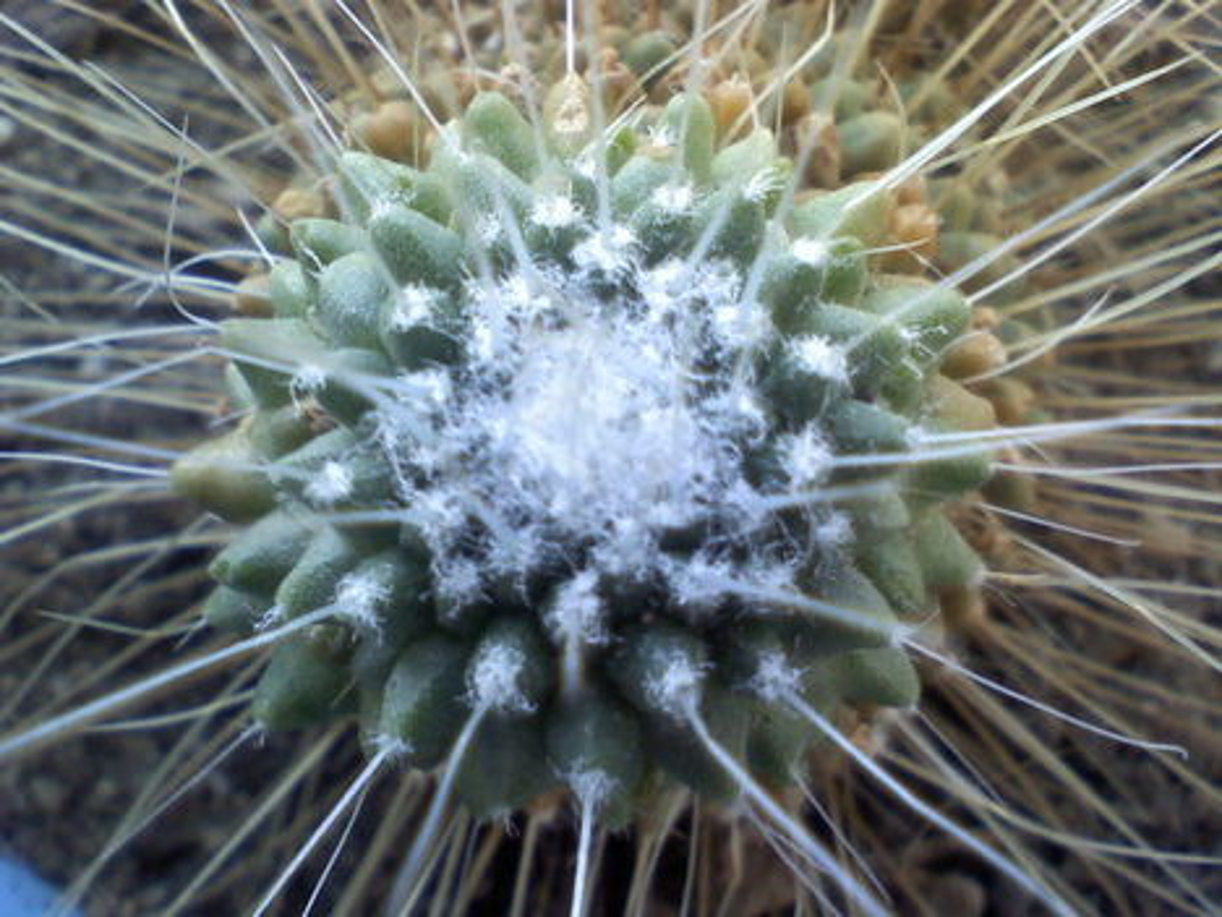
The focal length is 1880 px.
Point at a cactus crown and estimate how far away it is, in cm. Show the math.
Pixel: (591, 448)
Edges: (215, 565), (967, 330)
Apparent size = sqrt((967 - 215)^2 + (565 - 330)^2) = 788 px
True size: about 6.0 cm
Distance from the camera = focal length * true size / apparent size = 1880 * 6.0 / 788 = 14.3 cm
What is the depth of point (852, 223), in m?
0.158
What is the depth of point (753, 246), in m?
0.145
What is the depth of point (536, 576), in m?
0.138
